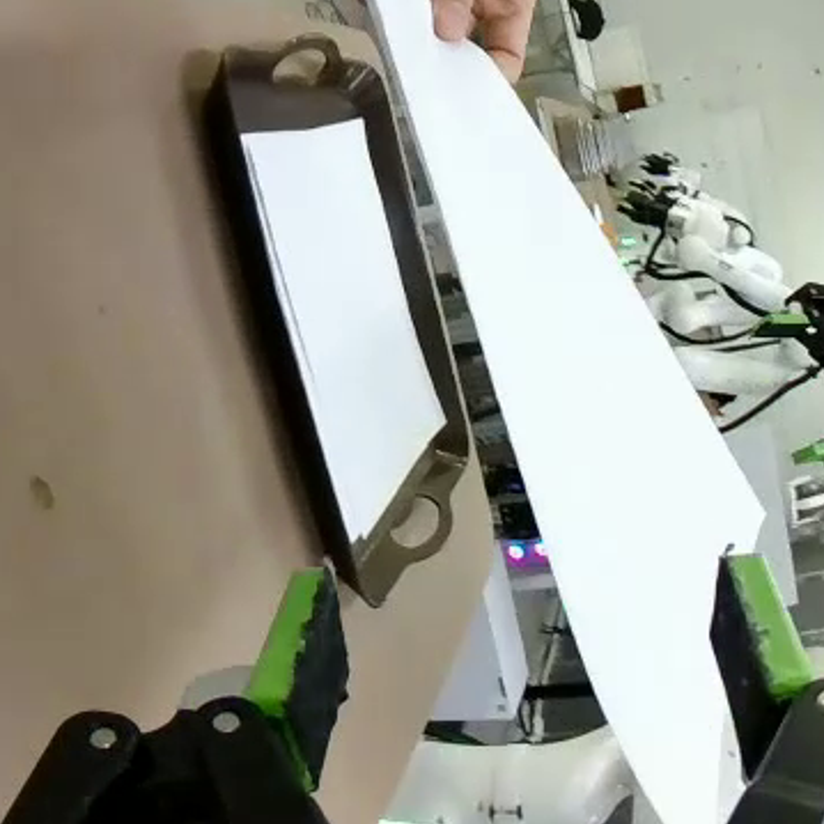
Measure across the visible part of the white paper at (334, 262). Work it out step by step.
True size: about 29.4 cm
Edge pixels: (298, 132), (397, 488)
Size in pixels = sqrt((397 - 298)^2 + (488 - 132)^2) = 370 px
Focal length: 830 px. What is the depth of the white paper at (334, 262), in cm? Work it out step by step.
Distance = focal length * true size / size in pixels = 830 * 29.4 / 370 = 66.0 cm
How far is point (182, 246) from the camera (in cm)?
44.7
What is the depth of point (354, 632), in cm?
56.4
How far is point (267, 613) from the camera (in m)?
0.464
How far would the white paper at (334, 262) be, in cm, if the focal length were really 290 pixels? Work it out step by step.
Distance = focal length * true size / size in pixels = 290 * 29.4 / 370 = 23.0 cm
